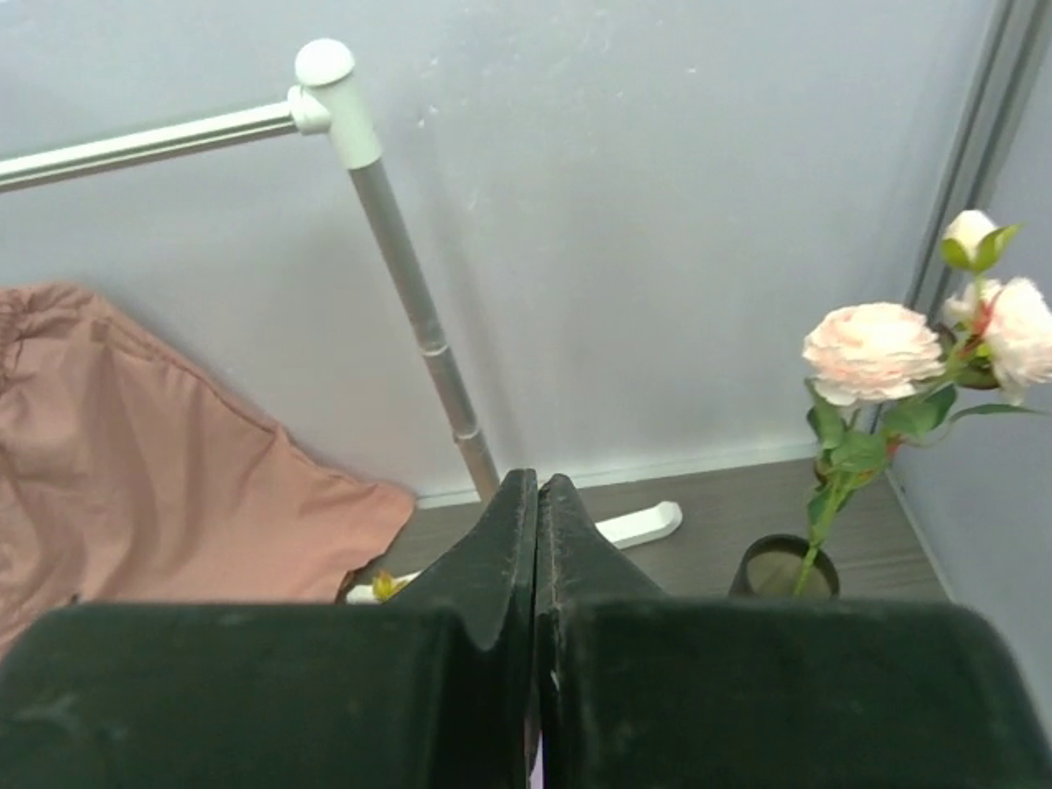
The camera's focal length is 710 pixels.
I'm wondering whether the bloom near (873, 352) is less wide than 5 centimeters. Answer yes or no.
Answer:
No
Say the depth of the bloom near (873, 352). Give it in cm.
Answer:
41.6 centimeters
